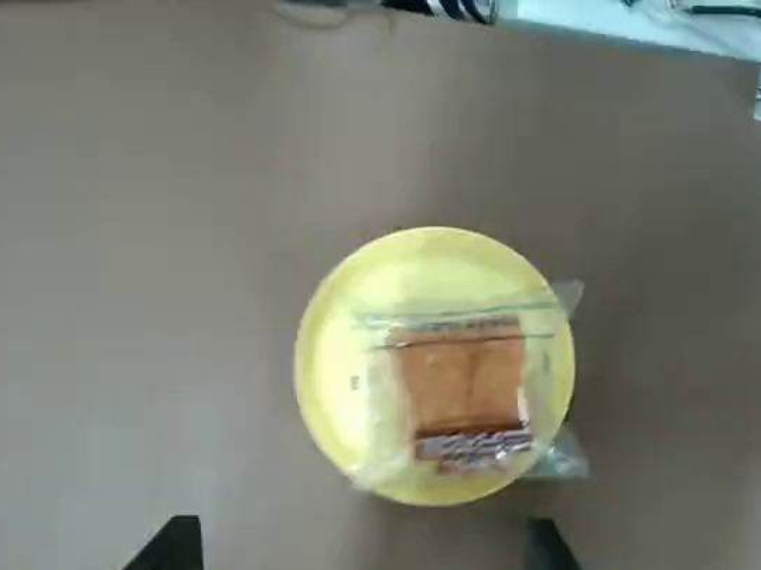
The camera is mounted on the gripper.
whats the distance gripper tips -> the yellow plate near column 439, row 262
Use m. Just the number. 0.259
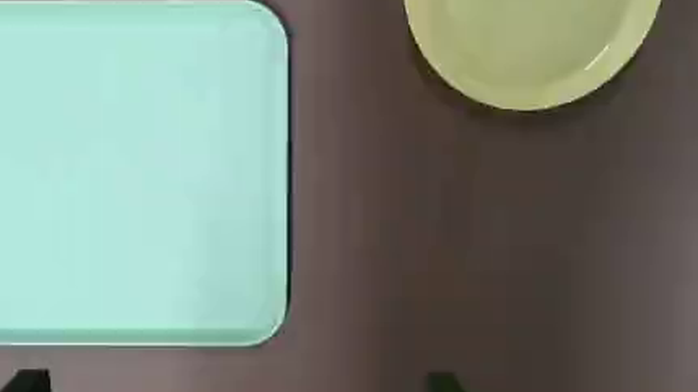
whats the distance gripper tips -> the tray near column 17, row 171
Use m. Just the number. 0.383
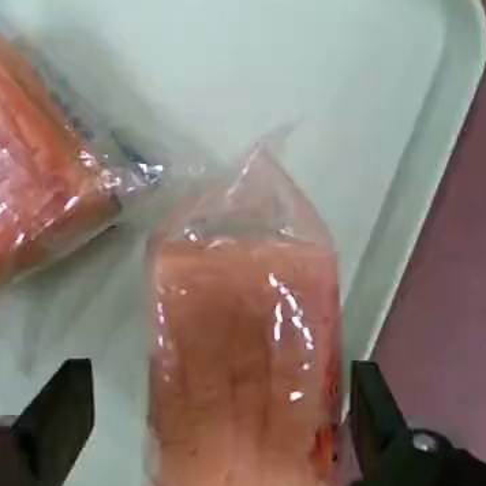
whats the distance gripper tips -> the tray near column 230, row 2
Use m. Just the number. 0.131
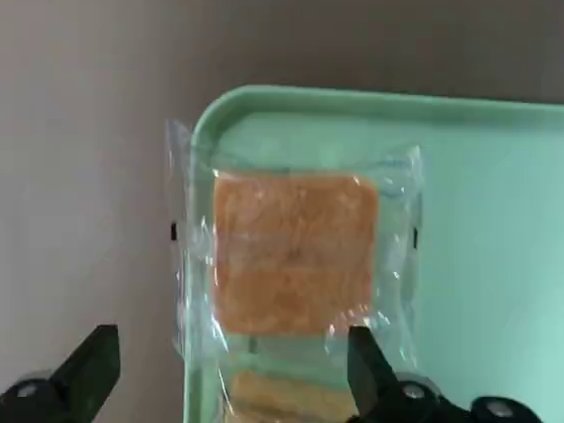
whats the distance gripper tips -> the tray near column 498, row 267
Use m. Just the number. 0.158
